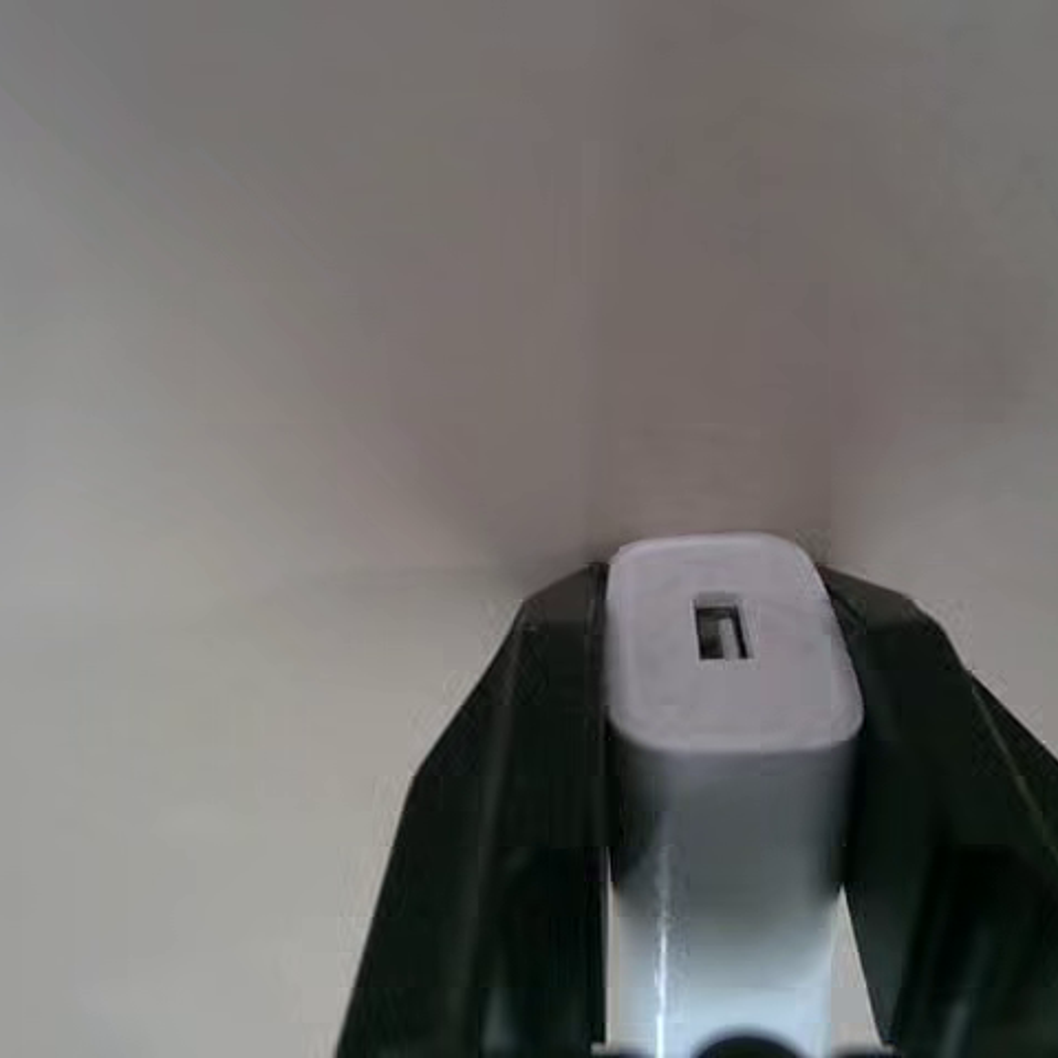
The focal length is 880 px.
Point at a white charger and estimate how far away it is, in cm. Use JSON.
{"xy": [730, 677], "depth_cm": 7.6}
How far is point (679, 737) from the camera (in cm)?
7.0
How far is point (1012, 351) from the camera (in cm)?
8.9
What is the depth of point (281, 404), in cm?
9.3
